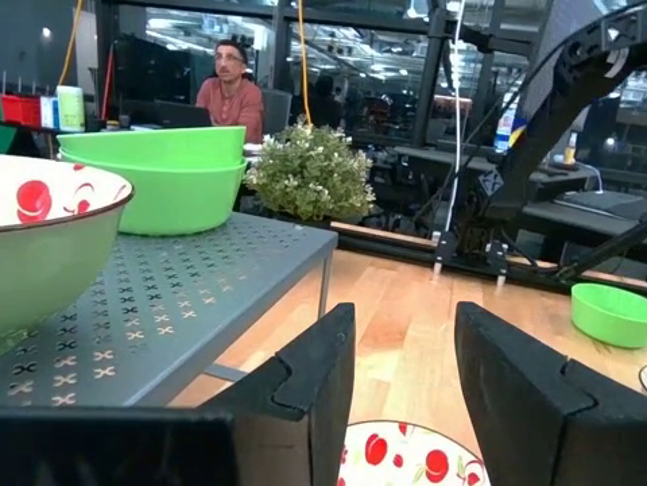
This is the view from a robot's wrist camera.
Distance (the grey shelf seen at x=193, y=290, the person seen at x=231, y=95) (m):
2.40
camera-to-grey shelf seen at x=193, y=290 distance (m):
0.23
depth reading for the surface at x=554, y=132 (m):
0.59
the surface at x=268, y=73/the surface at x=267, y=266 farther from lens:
surface at x=268, y=73
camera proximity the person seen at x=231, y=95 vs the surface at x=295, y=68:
person seen at x=231, y=95
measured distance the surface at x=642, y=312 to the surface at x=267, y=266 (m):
0.56
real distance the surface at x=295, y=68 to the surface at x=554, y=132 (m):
2.89
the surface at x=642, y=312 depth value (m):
0.56
